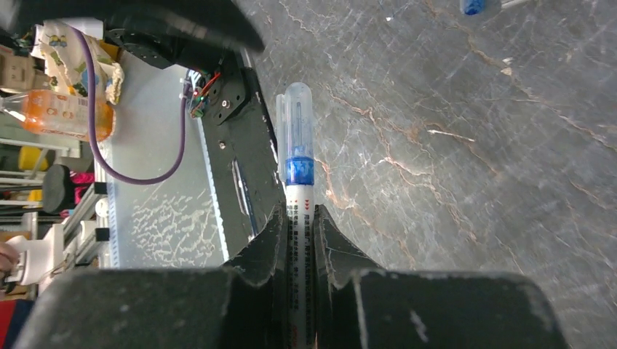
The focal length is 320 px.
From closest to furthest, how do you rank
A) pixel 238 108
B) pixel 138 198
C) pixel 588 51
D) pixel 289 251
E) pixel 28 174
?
pixel 289 251 < pixel 588 51 < pixel 238 108 < pixel 138 198 < pixel 28 174

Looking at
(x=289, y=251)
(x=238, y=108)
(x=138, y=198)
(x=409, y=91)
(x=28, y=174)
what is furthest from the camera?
(x=28, y=174)

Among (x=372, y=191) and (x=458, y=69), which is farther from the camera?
(x=372, y=191)

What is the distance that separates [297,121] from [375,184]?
15.0 centimetres

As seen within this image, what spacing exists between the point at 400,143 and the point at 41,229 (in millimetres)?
3836

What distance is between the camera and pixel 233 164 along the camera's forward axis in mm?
386

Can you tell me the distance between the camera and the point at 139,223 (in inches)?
22.10

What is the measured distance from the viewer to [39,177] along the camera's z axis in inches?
152.96

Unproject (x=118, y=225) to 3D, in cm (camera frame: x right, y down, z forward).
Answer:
(-37.8, 10.1, 62.6)

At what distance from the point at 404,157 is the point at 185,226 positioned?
0.337 m

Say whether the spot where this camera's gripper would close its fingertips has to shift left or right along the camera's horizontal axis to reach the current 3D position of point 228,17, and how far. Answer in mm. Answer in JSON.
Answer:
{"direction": "left", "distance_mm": 44}

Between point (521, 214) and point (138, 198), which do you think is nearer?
point (521, 214)

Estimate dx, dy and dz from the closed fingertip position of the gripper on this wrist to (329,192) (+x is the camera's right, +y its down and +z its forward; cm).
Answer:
(2.2, -0.1, 14.4)

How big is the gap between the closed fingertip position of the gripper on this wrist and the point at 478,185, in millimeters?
133

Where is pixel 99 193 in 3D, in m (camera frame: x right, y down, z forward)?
(-0.453, 0.038, 0.681)

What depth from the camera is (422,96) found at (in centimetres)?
24.3

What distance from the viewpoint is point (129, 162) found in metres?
0.619

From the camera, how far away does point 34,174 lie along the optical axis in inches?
151.73

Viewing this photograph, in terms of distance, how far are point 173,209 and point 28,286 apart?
627mm

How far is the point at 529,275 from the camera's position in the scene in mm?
188

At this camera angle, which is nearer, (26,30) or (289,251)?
(289,251)

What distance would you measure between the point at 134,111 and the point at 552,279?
0.692m

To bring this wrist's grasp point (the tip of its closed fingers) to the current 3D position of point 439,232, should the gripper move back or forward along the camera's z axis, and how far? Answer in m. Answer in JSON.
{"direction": "forward", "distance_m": 0.075}

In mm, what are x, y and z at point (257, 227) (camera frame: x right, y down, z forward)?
(-55, 58, 354)

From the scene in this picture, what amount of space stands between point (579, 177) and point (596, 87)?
51mm

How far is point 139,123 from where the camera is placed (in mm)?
609

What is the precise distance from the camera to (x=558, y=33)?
0.191m
